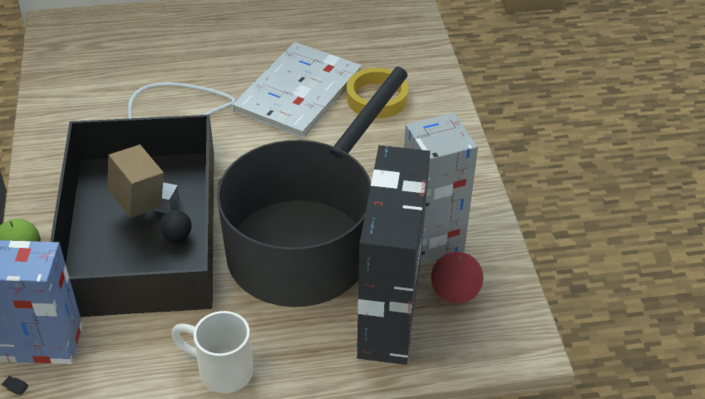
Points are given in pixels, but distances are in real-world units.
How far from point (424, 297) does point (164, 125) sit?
18.06 inches

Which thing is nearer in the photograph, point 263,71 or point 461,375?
point 461,375

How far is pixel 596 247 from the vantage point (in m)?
2.435

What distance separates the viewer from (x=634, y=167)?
263.1cm

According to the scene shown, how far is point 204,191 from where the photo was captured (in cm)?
147.8

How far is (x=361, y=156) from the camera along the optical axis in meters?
1.538

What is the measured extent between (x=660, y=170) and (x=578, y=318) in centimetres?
55.9

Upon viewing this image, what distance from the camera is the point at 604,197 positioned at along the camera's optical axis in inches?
100.52

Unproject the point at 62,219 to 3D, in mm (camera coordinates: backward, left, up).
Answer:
(-1374, 387, -26)

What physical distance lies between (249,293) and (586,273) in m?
1.233

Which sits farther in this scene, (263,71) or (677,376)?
(677,376)

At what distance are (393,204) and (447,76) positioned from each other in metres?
0.560

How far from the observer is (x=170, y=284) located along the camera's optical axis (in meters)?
1.290

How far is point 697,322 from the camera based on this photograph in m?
2.279

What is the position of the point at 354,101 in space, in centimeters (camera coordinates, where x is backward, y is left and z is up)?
(-159.7, -0.3, 15.2)

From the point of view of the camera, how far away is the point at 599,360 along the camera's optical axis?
86.74 inches

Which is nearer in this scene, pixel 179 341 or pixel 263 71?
pixel 179 341

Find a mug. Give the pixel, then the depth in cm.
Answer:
(219, 339), 126.4 cm
